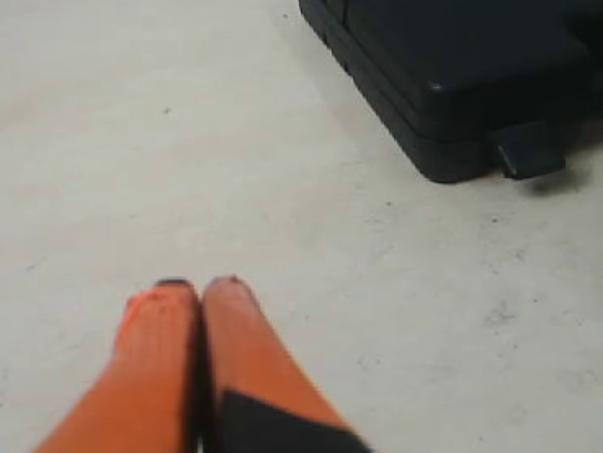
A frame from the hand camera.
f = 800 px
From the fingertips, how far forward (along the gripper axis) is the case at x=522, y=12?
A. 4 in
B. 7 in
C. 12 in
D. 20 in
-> C
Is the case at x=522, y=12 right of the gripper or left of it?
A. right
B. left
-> A
